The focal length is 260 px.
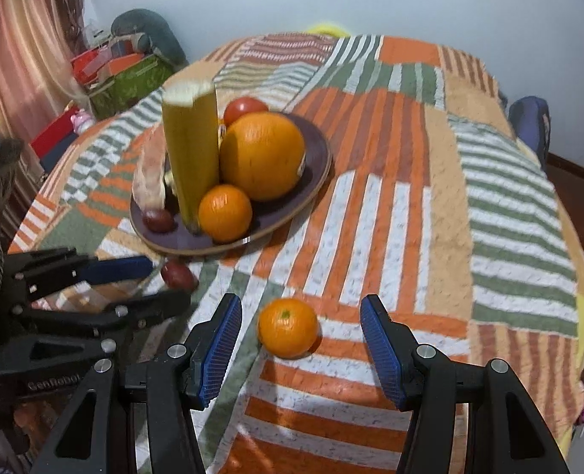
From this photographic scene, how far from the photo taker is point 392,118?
0.266 m

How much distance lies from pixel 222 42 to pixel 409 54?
1.275 meters

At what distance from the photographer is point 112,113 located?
1.209m

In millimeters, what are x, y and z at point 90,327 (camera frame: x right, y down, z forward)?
(-92, 41, 89)

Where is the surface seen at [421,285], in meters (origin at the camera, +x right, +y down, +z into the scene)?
(0.082, 0.031, 0.152)

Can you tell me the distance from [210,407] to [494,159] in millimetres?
324

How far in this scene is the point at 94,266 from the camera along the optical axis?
139mm

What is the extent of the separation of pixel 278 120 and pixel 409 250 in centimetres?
12.8

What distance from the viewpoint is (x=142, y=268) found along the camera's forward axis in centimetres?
17.1

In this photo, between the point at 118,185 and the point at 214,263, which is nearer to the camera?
the point at 214,263

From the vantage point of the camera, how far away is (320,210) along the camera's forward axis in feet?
0.643

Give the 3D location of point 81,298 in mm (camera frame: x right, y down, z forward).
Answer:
(-179, 52, 166)

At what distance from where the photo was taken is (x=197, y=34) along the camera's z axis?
3.720ft

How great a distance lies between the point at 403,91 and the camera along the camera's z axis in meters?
0.293

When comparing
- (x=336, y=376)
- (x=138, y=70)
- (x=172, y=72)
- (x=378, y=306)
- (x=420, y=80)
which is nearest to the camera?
(x=378, y=306)

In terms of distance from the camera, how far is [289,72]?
0.387 m

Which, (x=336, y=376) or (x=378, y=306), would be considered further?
(x=336, y=376)

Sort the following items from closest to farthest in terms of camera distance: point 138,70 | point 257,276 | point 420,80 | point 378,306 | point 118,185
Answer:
point 378,306 → point 257,276 → point 118,185 → point 420,80 → point 138,70

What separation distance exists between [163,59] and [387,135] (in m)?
1.633

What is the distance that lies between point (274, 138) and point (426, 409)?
166mm

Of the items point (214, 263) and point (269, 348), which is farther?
point (214, 263)

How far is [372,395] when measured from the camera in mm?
116

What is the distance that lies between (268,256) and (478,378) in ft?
0.474
